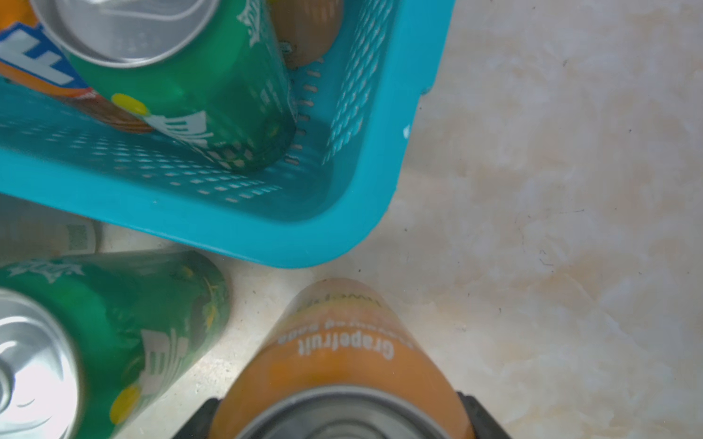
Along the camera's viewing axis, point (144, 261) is 142 millimetres out.
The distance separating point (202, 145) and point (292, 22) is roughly 69 millimetres.
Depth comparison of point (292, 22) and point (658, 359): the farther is point (658, 359).
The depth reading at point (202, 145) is 126 millimetres.
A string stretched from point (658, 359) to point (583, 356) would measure 47 millimetres.
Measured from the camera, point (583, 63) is 207 millimetres away.
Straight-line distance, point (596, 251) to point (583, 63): 112 millimetres.
